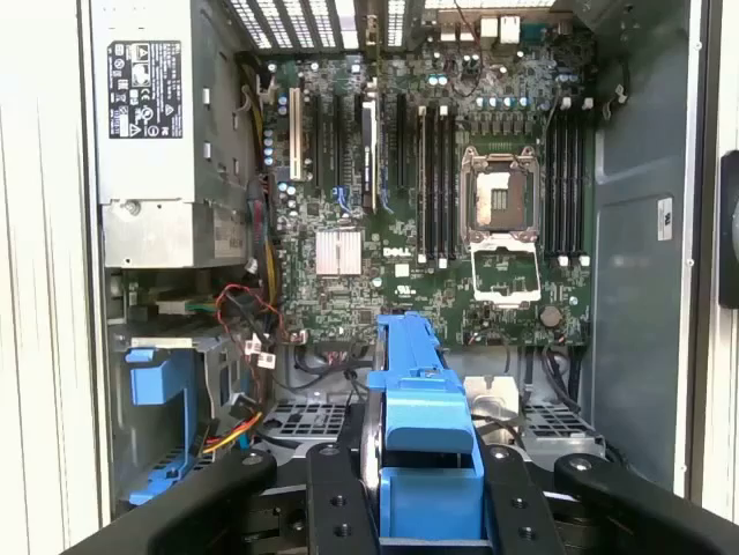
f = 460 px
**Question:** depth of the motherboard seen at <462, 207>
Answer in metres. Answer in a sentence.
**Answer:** It's 0.45 meters away.

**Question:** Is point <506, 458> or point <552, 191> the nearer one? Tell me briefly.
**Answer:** point <506, 458>

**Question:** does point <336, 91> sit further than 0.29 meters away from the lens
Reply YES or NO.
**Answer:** YES

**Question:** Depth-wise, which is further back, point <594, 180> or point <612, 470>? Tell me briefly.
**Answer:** Looks like point <594, 180>.

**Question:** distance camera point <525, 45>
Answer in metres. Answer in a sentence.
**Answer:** It's about 0.44 meters away.

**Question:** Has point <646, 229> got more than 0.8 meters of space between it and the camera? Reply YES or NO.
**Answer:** NO

